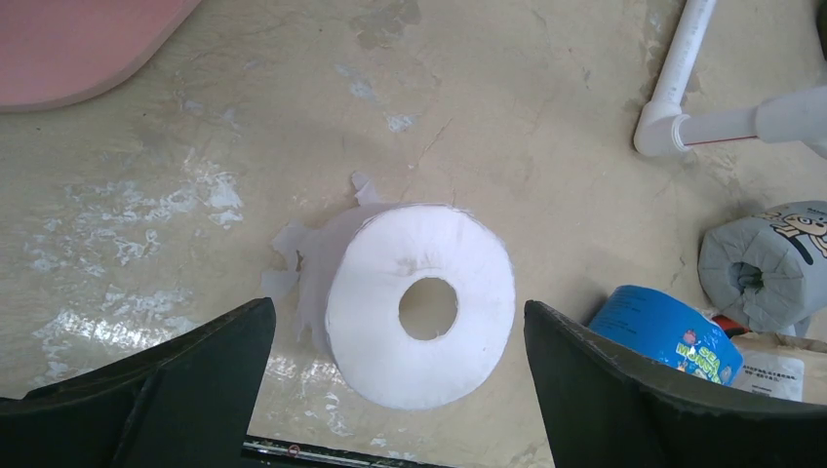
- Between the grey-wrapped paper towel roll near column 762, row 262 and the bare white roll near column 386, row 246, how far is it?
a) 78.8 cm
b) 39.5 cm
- b
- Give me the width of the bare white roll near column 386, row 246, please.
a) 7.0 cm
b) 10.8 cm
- b
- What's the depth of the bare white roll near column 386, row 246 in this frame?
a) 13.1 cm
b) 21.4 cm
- b
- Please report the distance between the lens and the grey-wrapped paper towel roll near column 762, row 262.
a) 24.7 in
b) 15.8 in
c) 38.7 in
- b
